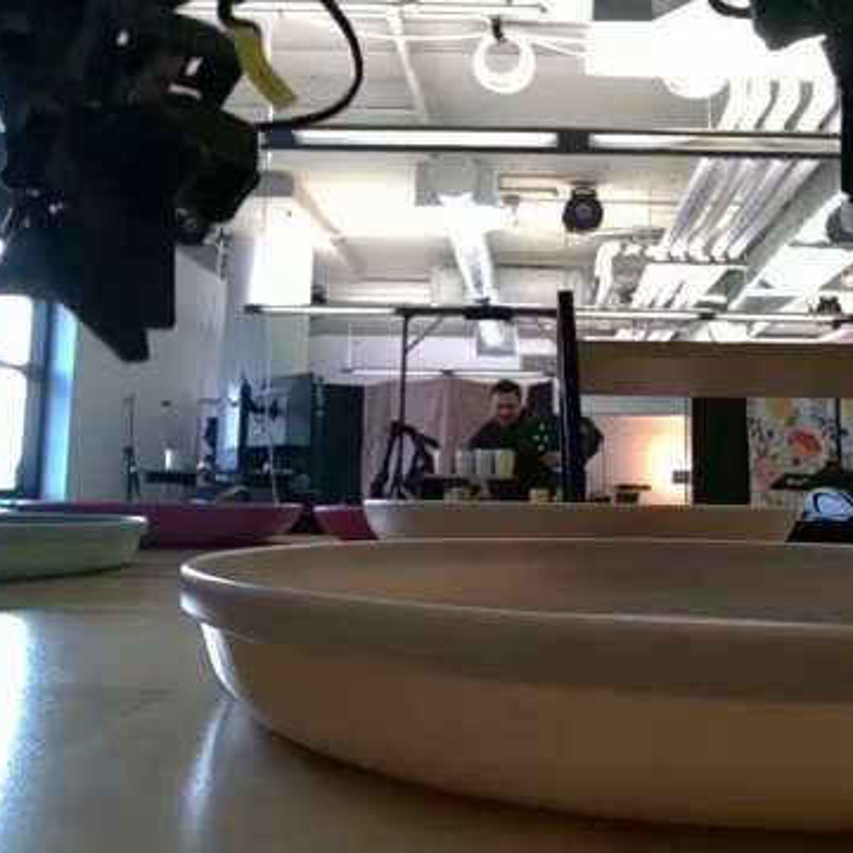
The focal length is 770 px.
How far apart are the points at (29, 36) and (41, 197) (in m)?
0.066
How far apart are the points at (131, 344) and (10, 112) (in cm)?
10.7
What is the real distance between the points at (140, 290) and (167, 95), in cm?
11.0
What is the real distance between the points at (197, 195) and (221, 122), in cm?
4.1
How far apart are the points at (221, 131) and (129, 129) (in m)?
0.069
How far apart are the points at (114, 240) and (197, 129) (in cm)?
8.7
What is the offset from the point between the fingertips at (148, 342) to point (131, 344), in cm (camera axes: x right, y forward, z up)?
-1.1, 0.8, 0.0
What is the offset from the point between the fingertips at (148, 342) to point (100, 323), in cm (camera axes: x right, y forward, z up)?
-2.2, 0.3, 0.8
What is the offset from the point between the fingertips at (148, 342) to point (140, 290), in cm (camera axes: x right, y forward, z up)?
0.4, -1.5, 2.0
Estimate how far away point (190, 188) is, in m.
0.394
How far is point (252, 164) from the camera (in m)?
0.383
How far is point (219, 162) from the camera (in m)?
0.382
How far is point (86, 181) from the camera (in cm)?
30.6
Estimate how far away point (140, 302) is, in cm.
31.6
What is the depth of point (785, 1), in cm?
43.1
